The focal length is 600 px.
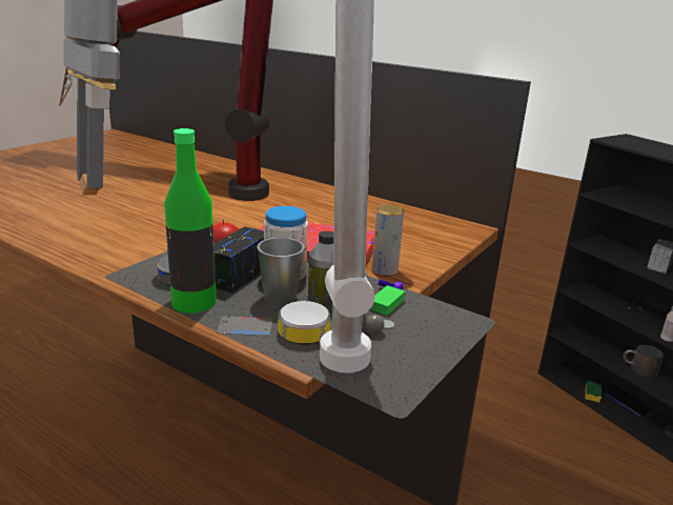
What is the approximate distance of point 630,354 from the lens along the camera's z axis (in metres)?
2.302

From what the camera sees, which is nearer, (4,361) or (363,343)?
(363,343)

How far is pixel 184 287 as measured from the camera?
0.996 meters

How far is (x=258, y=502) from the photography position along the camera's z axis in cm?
182.8

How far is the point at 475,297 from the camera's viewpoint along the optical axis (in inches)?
60.32

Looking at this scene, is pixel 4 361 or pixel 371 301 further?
pixel 4 361

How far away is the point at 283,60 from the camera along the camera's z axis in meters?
1.636

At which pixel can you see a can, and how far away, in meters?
(387,240), 1.140 meters

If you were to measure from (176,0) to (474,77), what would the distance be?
715 mm

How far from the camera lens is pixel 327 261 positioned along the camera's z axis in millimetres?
1022

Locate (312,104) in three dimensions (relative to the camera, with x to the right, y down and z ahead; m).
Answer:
(-0.064, -0.401, 1.628)

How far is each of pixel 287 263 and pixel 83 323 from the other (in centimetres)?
201.0

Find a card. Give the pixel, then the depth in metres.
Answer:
[245,325], 0.986 metres

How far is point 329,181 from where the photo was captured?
1679 mm

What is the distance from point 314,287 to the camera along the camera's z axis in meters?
1.049

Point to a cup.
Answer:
(280, 268)

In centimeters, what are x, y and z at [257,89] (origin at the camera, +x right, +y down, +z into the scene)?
(-19.0, -38.9, 143.9)

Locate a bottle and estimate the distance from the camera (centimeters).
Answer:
(320, 268), 102.9 centimeters

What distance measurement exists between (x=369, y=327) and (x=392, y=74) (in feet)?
2.460

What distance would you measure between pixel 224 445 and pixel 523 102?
1457mm

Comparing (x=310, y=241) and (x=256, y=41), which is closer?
(x=310, y=241)
